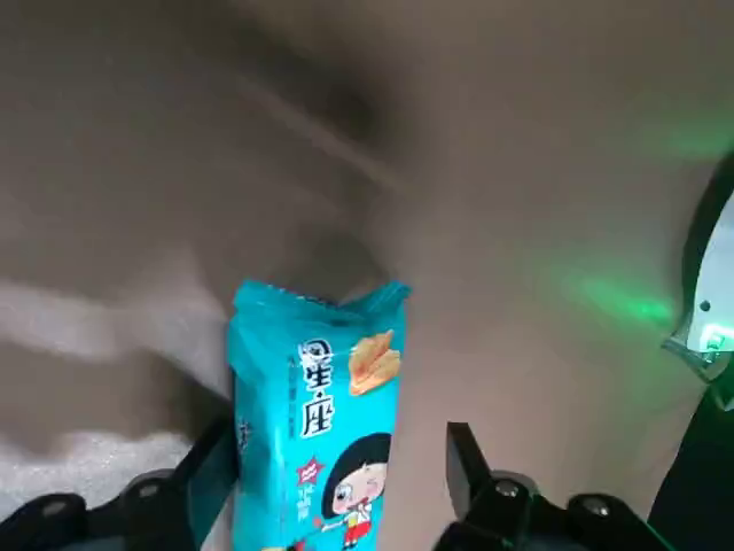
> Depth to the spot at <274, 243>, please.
14.0 centimeters
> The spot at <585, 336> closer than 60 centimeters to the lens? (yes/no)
yes
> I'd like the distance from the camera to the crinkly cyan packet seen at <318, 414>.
13.1 centimeters
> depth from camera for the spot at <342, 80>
13.7 centimeters
